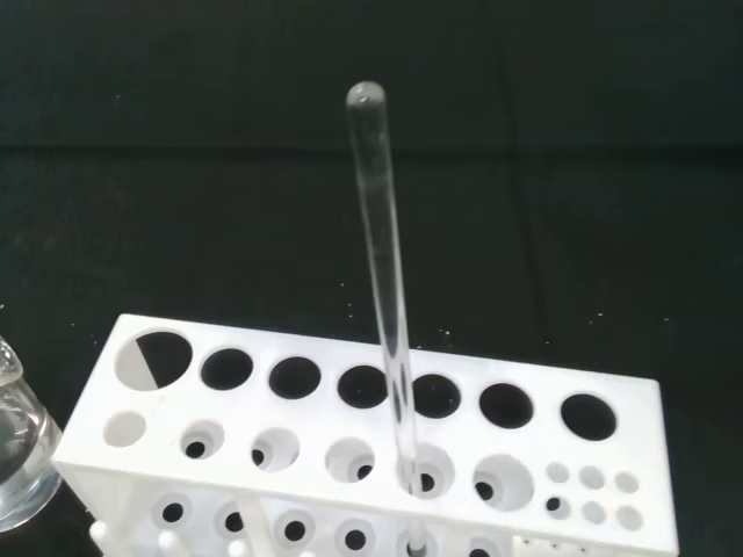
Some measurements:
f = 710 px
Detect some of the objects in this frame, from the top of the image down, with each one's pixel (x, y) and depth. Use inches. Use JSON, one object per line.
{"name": "glass stirring rod", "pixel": [365, 101], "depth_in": 5.6}
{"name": "clear glass beaker", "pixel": [29, 436], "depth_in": 12.8}
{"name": "white test tube rack", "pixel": [182, 439], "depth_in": 10.7}

